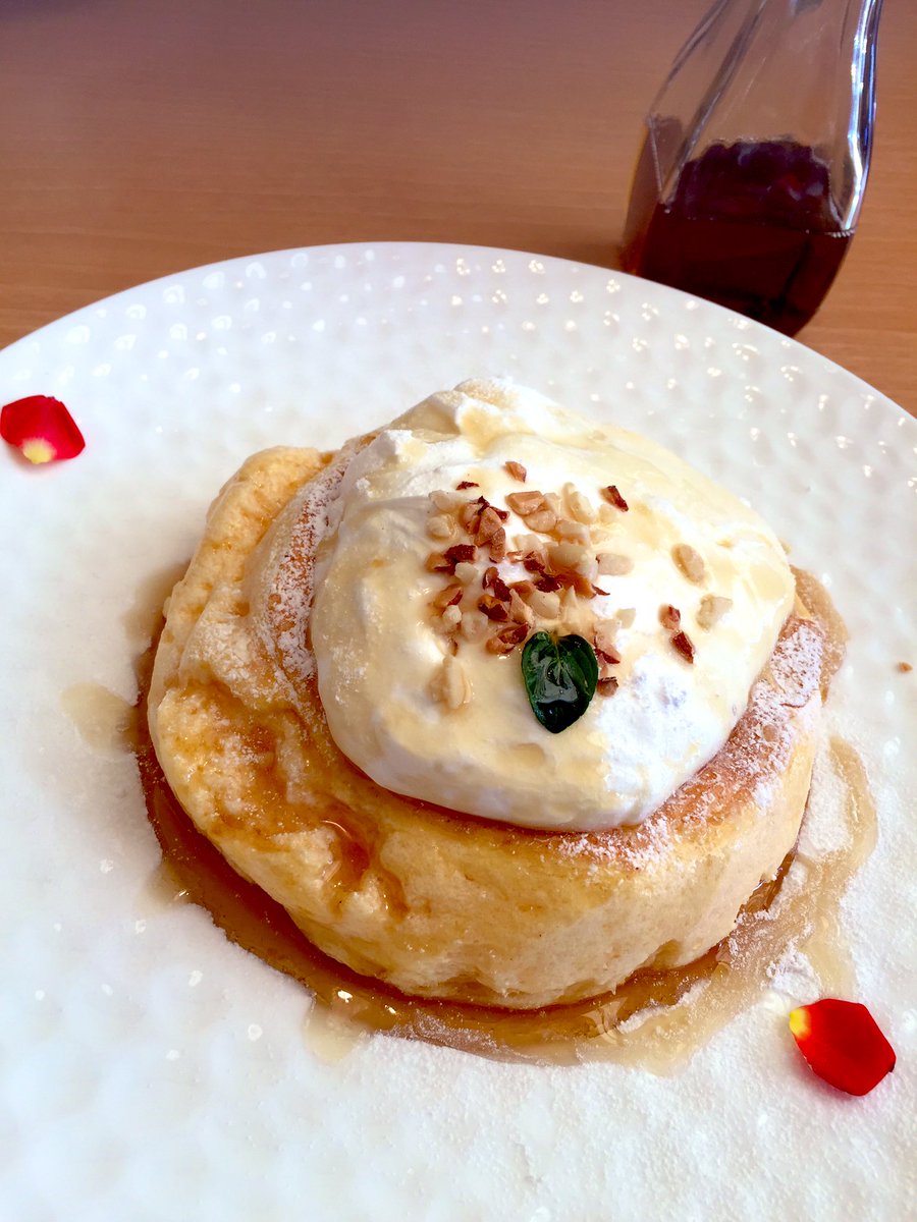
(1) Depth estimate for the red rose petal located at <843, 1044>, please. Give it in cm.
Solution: 24 centimeters.
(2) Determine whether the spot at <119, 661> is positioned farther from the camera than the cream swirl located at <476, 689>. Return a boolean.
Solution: True
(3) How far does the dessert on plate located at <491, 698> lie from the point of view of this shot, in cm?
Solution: 22 centimeters.
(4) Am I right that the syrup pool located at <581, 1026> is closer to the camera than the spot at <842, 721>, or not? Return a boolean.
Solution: True
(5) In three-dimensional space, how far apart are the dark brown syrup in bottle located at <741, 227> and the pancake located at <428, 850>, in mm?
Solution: 203 millimeters.
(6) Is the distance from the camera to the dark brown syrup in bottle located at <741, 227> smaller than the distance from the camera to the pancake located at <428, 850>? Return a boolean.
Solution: False
